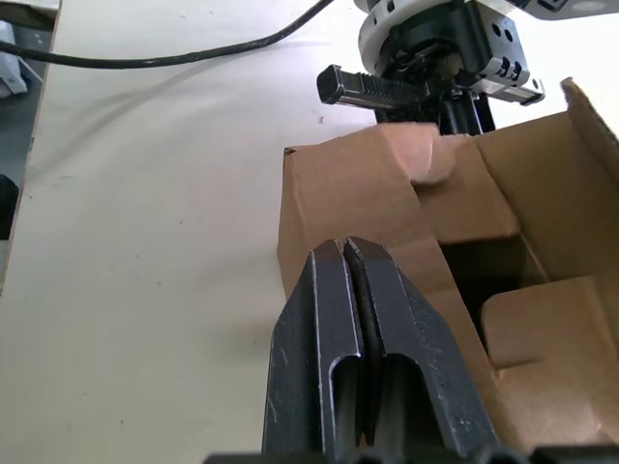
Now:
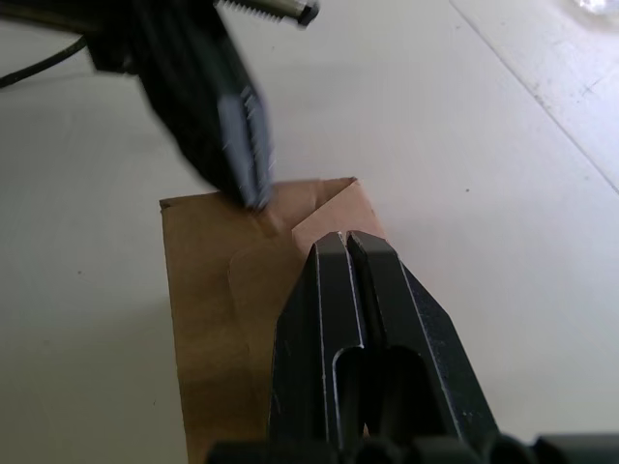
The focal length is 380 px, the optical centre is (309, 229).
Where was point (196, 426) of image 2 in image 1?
on the gripper
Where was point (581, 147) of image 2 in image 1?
out of view
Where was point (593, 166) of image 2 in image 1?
out of view
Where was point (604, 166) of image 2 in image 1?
out of view
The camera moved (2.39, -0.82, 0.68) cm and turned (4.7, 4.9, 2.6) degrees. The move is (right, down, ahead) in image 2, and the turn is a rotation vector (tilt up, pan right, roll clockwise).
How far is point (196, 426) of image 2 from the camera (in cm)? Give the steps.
In image 1: it moves with the camera, so can't triangulate
Estimated depth: about 8.7 cm
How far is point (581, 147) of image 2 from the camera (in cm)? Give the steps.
In image 1: out of view, so can't triangulate
Estimated depth: about 27.2 cm
